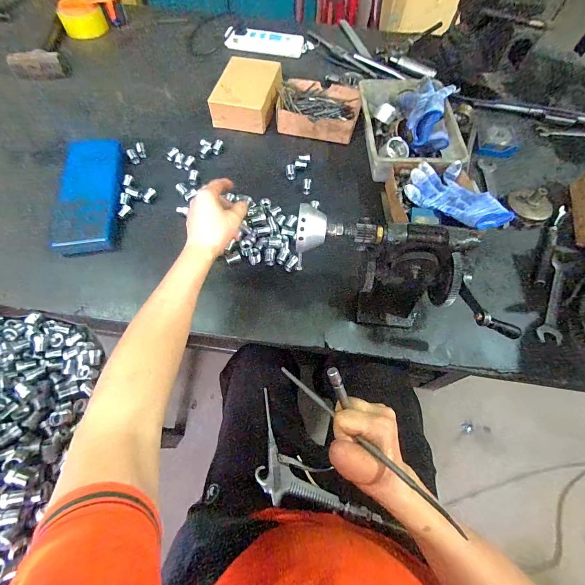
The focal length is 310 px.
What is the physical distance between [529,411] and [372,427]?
1.04 meters

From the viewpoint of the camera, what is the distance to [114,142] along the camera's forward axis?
0.60 meters

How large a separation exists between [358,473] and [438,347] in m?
0.25

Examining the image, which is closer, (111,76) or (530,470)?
(111,76)

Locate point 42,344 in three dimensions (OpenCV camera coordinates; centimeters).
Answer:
(-38.5, 8.0, 46.4)

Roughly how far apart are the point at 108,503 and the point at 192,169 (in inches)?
21.89

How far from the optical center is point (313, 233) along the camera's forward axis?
0.33 metres

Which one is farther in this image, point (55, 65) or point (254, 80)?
point (55, 65)

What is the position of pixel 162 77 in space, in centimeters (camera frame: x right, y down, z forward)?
(-32.9, -54.5, 75.6)

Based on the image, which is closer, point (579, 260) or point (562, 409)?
point (579, 260)

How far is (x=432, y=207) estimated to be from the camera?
1.741 feet

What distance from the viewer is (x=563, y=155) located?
658 mm

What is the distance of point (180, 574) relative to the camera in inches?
15.12

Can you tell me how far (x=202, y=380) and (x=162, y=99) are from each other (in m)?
0.80

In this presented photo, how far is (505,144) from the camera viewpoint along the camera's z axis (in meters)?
0.65

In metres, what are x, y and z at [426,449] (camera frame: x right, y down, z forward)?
(0.207, 0.243, 0.486)

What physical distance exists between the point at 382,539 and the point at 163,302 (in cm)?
39.5

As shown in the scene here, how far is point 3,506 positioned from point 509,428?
1.20m

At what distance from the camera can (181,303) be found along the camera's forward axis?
32.6cm

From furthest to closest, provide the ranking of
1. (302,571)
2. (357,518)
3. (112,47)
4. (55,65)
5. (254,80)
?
(112,47) > (55,65) > (254,80) > (357,518) > (302,571)

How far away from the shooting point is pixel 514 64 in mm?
735

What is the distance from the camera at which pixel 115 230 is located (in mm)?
508

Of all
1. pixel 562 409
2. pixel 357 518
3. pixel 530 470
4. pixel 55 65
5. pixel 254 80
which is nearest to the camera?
pixel 357 518
